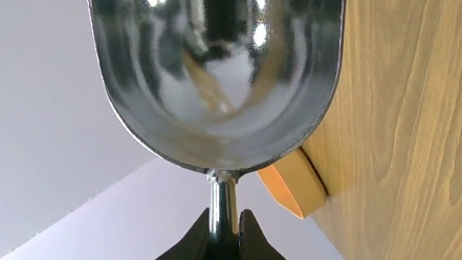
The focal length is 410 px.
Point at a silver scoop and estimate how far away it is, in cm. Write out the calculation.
Pixel: (218, 2)
Edge pixels: (103, 74), (337, 74)
Apparent size = 337 − 103 = 234 px
Real size ≈ 5.9 cm
Depth = focal length × real size / apparent size = 410 × 5.9 / 234 = 10.3 cm
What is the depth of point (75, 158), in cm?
81.3
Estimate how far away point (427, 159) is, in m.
0.261
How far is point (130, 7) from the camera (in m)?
0.098
